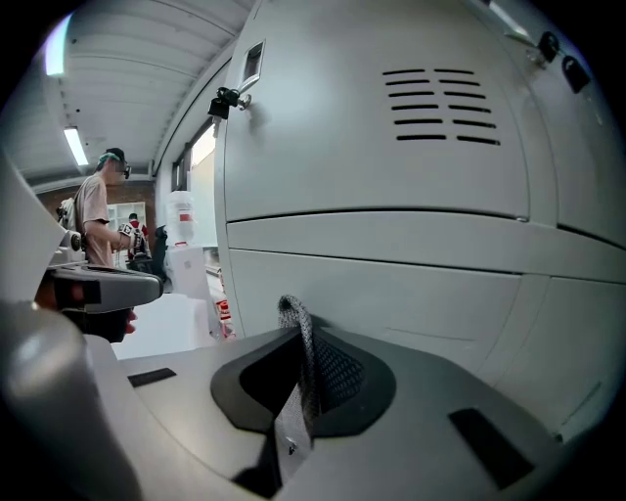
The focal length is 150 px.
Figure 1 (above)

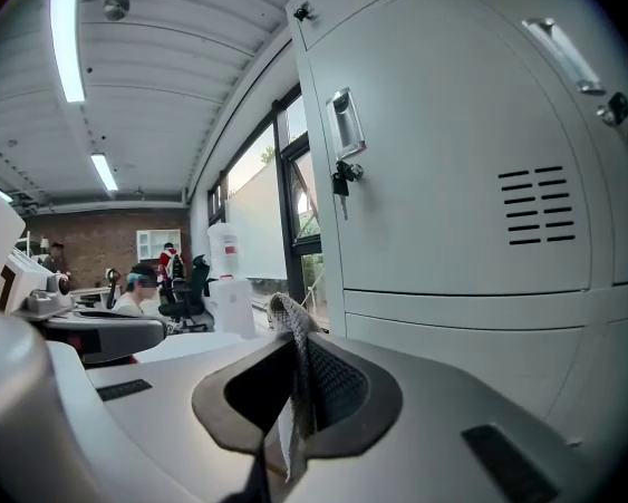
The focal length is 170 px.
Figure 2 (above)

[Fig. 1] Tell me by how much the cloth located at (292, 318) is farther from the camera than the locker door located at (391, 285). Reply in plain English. The offset in depth of the cloth located at (292, 318) relative to the locker door located at (391, 285) is 2.8 centimetres.
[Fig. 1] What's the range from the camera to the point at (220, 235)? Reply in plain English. Looking through the camera, the point at (220, 235) is about 17.0 centimetres away.
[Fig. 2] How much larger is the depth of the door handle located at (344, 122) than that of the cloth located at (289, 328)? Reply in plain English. Along the optical axis, the door handle located at (344, 122) is offset behind the cloth located at (289, 328) by 8.3 centimetres.
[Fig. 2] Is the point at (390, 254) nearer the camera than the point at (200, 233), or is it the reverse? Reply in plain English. Measured from the camera, the closer of the point at (390, 254) and the point at (200, 233) is the point at (390, 254).
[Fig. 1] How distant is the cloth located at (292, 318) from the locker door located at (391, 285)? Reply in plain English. The cloth located at (292, 318) lies at a distance from the locker door located at (391, 285) of about 7.7 centimetres.
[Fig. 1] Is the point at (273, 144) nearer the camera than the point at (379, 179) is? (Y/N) N
